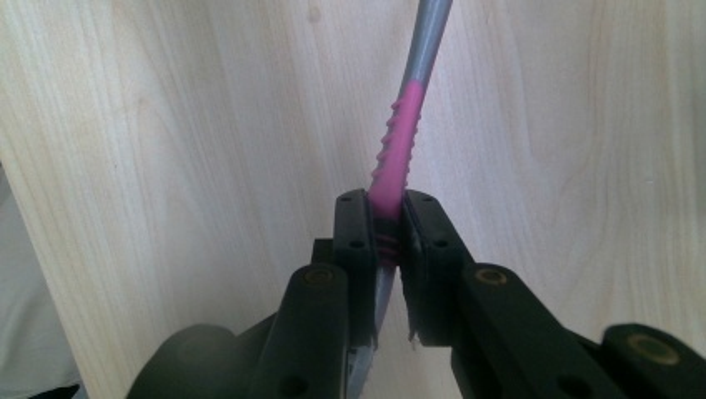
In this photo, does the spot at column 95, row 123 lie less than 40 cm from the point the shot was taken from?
yes
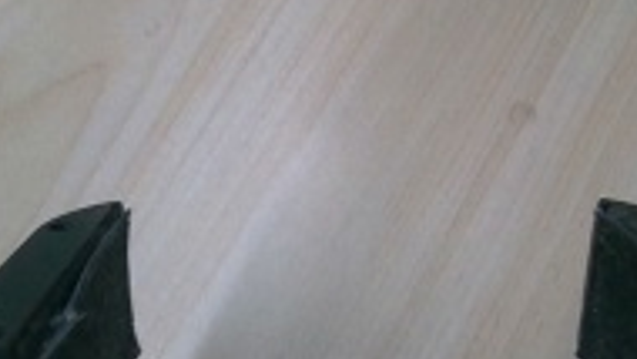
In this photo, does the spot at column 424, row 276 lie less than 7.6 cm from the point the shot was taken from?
no
